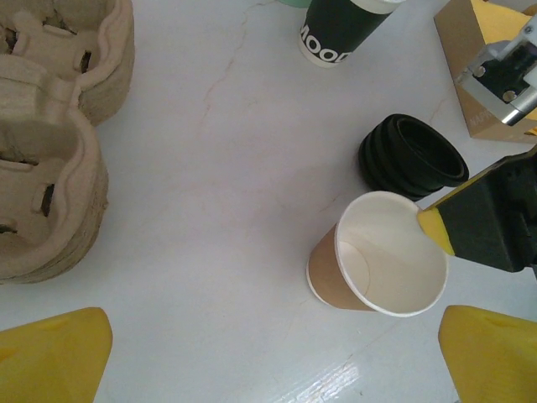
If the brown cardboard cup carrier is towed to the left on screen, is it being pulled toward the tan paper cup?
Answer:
no
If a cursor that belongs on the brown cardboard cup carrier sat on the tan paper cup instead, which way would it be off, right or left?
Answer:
right
